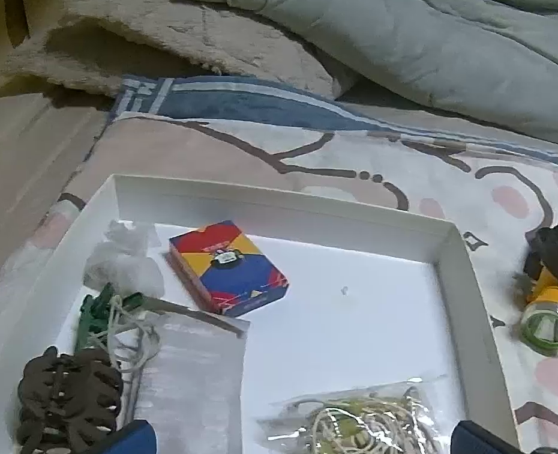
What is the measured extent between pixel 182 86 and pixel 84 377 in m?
0.43

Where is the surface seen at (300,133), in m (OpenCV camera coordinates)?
(0.025, -0.114, 0.535)

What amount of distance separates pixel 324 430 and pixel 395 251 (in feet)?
0.68

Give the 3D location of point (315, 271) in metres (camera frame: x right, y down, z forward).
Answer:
(0.030, 0.037, 0.375)

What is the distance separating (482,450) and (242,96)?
20.49 inches

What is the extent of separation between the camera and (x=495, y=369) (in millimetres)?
262

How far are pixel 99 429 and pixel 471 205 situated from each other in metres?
0.41

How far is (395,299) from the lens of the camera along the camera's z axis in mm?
359

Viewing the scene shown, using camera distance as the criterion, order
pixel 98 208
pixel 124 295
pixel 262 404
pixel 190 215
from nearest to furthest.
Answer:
pixel 262 404 → pixel 124 295 → pixel 98 208 → pixel 190 215

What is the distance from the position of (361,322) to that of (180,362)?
145 millimetres

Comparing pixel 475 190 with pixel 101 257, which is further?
pixel 475 190

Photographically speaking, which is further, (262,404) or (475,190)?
(475,190)

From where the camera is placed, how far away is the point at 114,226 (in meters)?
0.33

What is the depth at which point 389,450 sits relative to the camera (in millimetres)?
223

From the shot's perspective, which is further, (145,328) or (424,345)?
(424,345)

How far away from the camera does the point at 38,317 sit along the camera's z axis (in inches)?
10.71

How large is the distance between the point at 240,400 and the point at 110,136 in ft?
1.12

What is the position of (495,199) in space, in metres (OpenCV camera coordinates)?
(0.239, -0.039, 0.462)

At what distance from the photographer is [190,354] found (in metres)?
0.27

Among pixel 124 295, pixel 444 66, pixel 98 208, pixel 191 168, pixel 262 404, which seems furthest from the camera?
pixel 444 66

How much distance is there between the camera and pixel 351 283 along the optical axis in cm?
36.8

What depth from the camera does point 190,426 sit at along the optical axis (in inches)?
9.19

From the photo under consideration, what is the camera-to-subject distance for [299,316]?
0.34 metres
